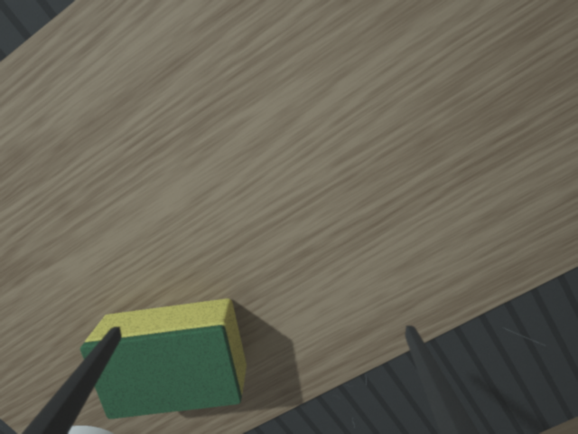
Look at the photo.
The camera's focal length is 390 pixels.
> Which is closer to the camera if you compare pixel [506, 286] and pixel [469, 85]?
Pixel [469, 85] is closer to the camera.
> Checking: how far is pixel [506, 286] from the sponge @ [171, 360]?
9.6 inches
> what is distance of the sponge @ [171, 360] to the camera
The depth is 10.3 inches.
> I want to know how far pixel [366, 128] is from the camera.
Approximately 9.8 inches.
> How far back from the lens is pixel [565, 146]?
Pixel [565, 146] sits about 10.0 inches away.
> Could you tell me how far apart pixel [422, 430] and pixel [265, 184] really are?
10.0 inches or so.
